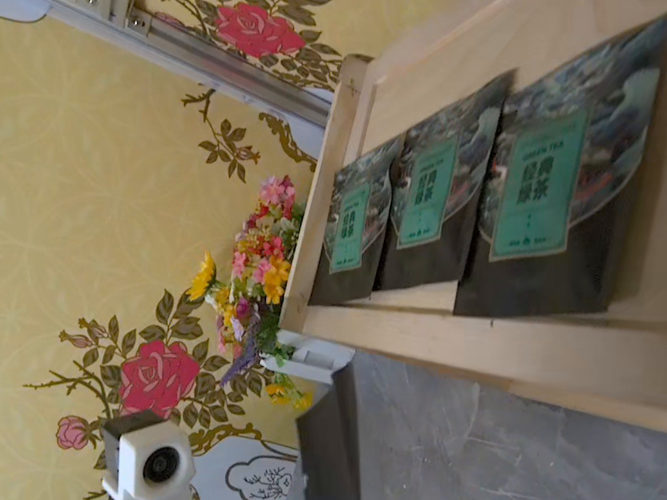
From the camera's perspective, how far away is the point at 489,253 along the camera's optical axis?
22.5 cm

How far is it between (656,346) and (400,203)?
16.7 cm

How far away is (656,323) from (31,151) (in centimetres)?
75.0

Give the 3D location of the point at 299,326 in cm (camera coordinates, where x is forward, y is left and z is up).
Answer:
(36.8, 2.3, -5.0)

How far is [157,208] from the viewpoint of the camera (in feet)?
2.550

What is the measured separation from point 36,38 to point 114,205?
213 millimetres

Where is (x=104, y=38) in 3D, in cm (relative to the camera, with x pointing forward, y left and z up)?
(75.4, 30.8, 25.8)

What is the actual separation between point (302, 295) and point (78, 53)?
559 millimetres

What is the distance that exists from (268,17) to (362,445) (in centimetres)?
49.3

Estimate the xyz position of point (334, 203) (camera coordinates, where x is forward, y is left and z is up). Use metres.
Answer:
(0.378, 0.000, 0.027)

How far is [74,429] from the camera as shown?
0.713m

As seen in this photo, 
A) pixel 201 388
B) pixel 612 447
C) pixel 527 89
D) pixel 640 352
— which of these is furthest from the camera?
pixel 201 388

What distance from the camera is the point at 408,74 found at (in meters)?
0.350

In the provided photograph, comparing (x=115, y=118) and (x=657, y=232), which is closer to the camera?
(x=657, y=232)

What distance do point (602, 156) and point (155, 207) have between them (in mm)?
678

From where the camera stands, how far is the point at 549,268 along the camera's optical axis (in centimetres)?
19.5

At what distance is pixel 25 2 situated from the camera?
0.717 metres

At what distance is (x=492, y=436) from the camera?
1.539ft

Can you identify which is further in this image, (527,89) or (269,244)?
(269,244)

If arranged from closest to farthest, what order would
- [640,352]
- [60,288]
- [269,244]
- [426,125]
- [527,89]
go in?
[640,352] < [527,89] < [426,125] < [269,244] < [60,288]

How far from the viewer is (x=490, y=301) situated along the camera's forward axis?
0.216 m

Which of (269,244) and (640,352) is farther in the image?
(269,244)

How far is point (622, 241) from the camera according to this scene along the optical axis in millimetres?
175
